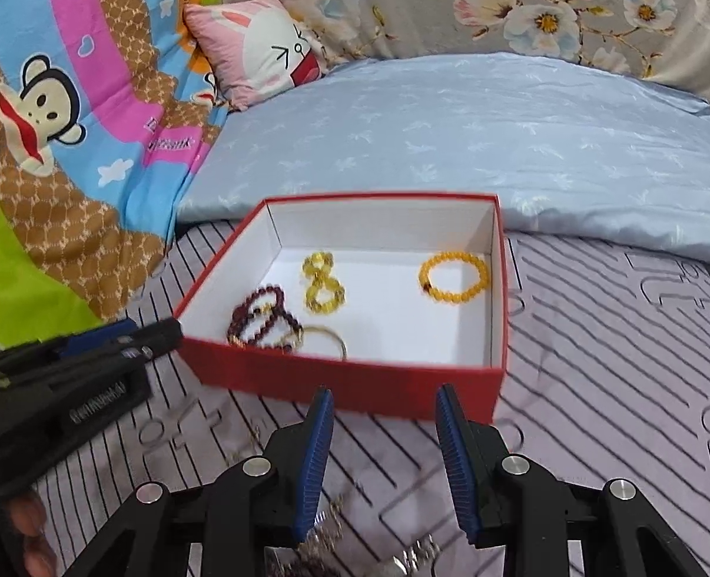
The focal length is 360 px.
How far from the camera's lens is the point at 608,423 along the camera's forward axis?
0.622ft

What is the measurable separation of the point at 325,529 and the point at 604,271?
0.32 meters

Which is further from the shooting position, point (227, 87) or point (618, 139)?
point (227, 87)

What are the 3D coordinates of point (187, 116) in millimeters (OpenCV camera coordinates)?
(-343, -349, 625)

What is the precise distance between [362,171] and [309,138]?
0.18 meters

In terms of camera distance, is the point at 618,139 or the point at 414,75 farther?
the point at 414,75

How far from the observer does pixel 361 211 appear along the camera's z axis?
1.121 ft

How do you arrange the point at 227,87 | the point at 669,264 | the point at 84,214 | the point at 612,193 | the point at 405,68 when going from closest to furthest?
the point at 669,264, the point at 612,193, the point at 84,214, the point at 227,87, the point at 405,68

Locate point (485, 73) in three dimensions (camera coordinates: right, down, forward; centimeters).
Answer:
(31.8, -55.4, 77.0)

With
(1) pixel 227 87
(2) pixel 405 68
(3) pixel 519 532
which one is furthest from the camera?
(2) pixel 405 68

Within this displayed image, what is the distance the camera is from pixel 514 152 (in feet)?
1.39

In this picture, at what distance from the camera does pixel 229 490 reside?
67mm

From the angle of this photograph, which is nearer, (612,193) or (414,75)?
(612,193)

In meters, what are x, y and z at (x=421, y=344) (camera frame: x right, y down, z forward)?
(0.051, 0.042, 0.273)

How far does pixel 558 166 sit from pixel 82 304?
24.66 inches

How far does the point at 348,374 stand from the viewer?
0.658 feet

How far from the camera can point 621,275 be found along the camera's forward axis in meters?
0.28

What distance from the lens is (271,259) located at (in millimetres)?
382

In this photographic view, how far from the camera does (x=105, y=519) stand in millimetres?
192

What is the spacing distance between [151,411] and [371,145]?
0.43 metres

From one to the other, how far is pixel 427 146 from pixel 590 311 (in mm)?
307

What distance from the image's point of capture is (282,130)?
61.1cm

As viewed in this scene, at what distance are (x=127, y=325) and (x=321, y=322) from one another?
6.38 inches
